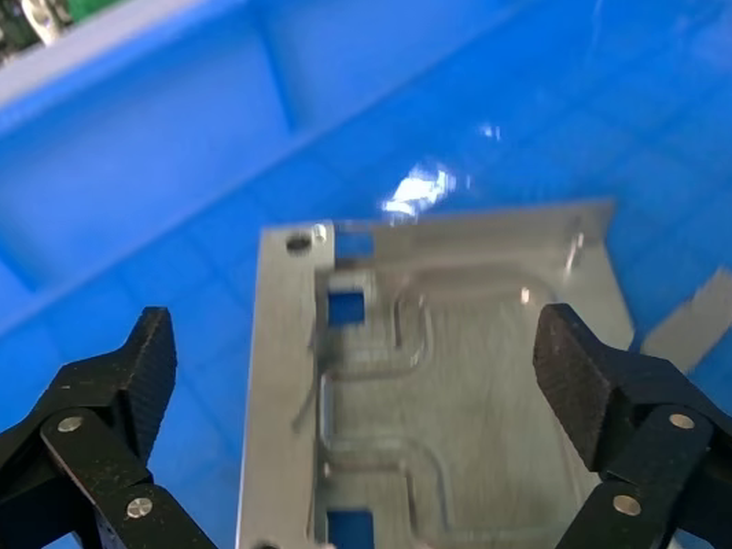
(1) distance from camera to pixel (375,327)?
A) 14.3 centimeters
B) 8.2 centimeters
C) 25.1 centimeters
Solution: C
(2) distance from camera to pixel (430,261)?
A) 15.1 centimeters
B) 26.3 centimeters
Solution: B
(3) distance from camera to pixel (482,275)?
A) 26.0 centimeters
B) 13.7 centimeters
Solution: A
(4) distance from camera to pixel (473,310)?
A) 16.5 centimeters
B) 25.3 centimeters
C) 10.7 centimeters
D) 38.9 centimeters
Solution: B
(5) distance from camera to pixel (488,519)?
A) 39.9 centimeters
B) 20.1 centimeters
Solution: B
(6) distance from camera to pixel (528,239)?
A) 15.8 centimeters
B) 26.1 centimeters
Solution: B
